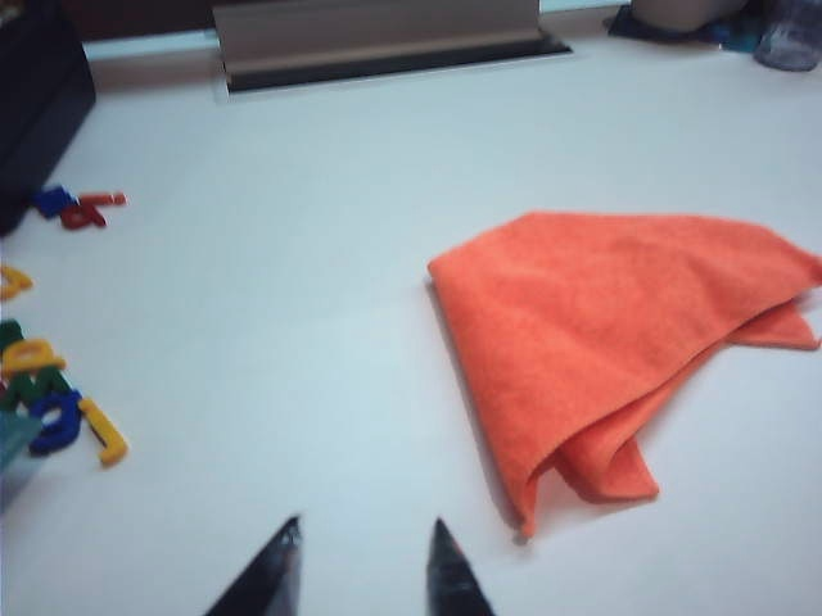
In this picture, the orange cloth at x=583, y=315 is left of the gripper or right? right
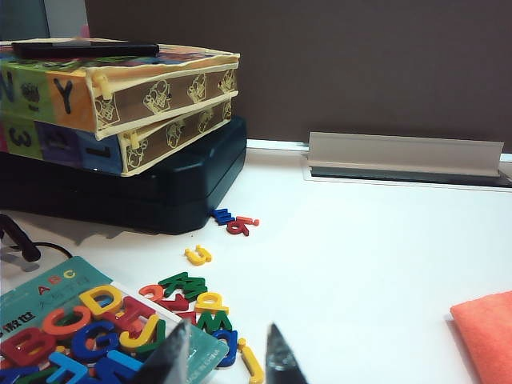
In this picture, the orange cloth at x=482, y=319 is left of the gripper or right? right
